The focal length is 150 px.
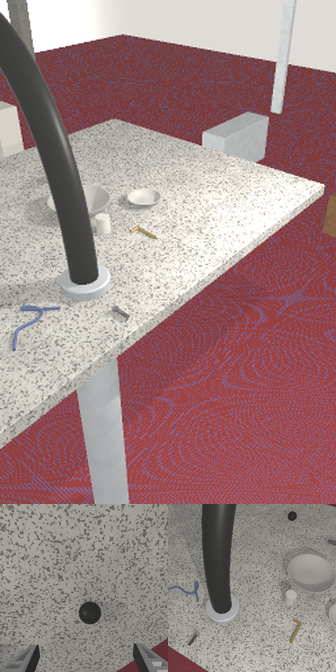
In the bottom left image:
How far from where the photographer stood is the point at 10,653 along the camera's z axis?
0.268 metres

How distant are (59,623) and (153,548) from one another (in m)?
0.181

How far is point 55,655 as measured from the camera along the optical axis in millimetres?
282

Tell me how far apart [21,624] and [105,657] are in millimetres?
170

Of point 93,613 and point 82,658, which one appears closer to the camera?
point 93,613

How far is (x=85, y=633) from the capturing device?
266 mm

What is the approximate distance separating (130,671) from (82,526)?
5.598 ft

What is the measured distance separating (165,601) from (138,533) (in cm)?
12.6

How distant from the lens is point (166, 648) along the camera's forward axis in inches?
57.45

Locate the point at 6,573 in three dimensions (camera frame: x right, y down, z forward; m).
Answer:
(-0.103, -0.020, 0.206)

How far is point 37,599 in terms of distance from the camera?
22.8 cm

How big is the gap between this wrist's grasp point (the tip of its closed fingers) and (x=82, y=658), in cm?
20.0

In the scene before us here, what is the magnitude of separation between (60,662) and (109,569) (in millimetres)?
201

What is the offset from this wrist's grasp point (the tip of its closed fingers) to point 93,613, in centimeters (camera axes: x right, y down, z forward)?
(1.1, -1.1, 9.9)

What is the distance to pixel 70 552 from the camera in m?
0.202

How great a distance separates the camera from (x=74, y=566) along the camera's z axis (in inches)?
8.32

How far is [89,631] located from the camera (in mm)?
264

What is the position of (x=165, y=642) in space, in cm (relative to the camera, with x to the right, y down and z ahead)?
(76.4, 50.9, 142.0)

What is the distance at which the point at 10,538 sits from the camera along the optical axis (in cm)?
18.8

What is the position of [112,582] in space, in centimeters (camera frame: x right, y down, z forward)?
(4.3, -0.8, 22.8)

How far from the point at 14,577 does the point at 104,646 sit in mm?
196
